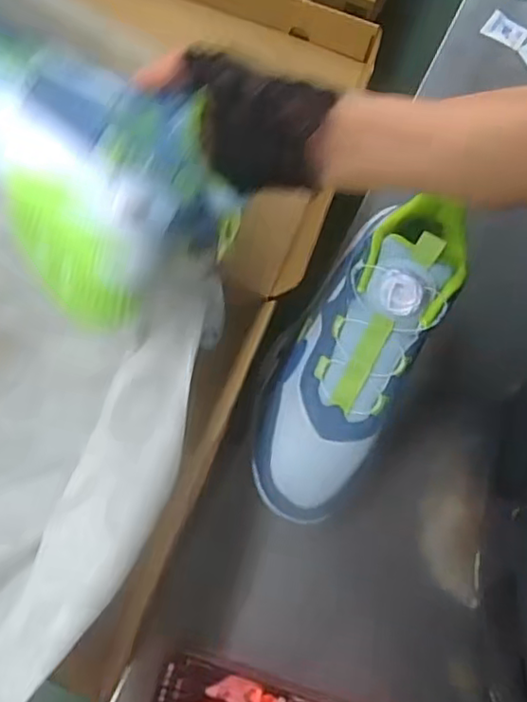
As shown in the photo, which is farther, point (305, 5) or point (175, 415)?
point (305, 5)

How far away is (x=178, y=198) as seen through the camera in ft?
1.08

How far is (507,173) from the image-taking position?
33.6cm

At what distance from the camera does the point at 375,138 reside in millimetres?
315

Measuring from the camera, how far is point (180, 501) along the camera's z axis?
16.88 inches

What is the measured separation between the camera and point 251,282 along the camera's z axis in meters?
0.43

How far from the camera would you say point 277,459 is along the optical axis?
17.94 inches

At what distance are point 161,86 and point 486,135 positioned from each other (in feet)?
0.62

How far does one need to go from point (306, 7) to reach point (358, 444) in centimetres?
36.0

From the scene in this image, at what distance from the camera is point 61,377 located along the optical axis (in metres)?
0.49

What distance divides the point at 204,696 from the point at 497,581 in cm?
20.5

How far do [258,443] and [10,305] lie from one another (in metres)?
0.21

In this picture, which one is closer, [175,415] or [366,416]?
[175,415]

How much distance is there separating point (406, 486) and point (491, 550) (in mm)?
189

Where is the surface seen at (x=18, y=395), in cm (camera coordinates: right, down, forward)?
(-19.0, 2.7, 49.8)

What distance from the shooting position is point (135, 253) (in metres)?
0.31

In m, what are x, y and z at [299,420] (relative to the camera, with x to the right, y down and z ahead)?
(0.026, 0.041, 0.454)

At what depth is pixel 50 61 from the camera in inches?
12.28

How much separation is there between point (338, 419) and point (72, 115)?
0.885 ft

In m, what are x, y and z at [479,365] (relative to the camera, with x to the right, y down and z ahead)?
(0.209, 0.005, 0.611)
